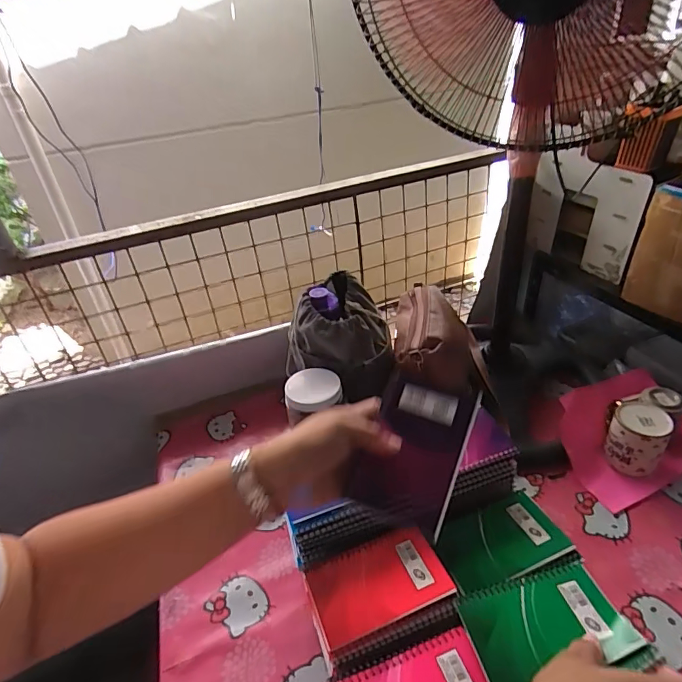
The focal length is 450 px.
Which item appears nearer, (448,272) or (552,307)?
(448,272)

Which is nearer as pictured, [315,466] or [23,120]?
[315,466]

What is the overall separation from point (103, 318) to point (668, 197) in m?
1.003

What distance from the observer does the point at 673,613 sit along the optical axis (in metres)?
0.567

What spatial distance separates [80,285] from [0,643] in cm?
60.3

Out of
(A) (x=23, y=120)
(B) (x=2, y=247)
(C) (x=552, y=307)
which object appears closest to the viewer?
(B) (x=2, y=247)

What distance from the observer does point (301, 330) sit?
2.672ft

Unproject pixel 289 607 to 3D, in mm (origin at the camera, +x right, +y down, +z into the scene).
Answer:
(-71, 367, 622)

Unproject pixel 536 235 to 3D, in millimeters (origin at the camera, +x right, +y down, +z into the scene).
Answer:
(464, -249, 1070)

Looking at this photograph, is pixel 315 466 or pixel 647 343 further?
pixel 647 343

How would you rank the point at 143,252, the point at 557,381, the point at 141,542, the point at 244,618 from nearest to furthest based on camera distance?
the point at 141,542, the point at 244,618, the point at 143,252, the point at 557,381

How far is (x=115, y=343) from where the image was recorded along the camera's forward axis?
86.7 cm

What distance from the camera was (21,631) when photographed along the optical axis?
0.333 meters

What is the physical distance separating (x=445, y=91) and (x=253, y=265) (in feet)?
1.540

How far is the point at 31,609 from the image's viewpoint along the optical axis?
33.4 centimetres

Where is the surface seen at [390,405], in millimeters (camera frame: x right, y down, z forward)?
(46, 60, 423)

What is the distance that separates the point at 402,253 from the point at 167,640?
0.826m

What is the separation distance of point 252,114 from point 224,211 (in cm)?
152.4

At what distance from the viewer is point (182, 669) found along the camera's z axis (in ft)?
1.875

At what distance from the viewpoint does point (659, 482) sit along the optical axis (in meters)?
0.720

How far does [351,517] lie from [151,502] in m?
0.208

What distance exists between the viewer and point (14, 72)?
1.365 metres

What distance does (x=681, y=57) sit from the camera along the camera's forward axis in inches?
19.73
